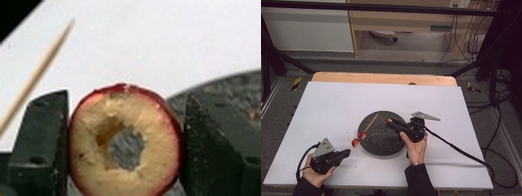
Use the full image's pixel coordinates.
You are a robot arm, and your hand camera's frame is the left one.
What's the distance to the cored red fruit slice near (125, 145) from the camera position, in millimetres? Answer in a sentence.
The cored red fruit slice near (125, 145) sits 253 millimetres from the camera.
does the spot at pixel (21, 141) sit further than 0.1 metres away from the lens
no
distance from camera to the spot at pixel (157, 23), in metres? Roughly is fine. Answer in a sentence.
The depth of the spot at pixel (157, 23) is 0.38 metres.
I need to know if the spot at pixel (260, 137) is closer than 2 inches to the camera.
no
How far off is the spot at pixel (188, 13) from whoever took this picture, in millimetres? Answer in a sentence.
The z-distance from the camera to the spot at pixel (188, 13) is 366 millimetres.
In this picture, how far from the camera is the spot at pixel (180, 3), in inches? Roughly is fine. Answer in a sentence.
The estimated depth of the spot at pixel (180, 3) from the camera is 15 inches.
